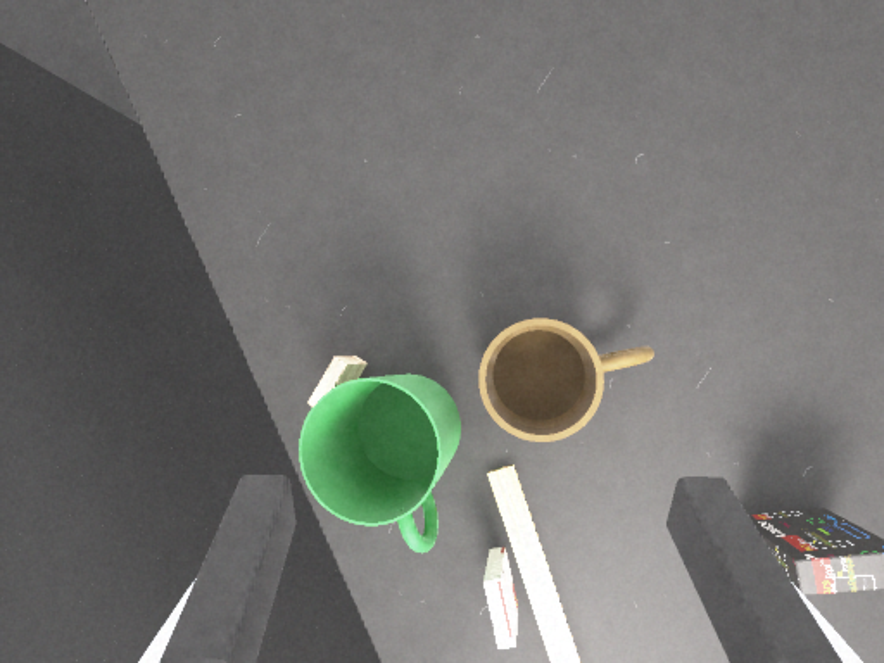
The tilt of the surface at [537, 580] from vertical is 90 deg.
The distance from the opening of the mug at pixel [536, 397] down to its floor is 78 millimeters.
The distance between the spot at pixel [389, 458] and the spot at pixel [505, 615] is 145 millimeters.
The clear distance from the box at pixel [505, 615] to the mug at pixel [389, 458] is 41 millimeters.
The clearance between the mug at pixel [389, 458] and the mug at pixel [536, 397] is 29 millimeters.
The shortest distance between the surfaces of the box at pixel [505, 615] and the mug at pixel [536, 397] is 97 millimeters.
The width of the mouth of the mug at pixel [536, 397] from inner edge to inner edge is 70 millimeters.
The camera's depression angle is 81 deg.
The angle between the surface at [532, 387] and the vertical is 90 deg.
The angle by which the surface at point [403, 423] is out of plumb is 90 deg.
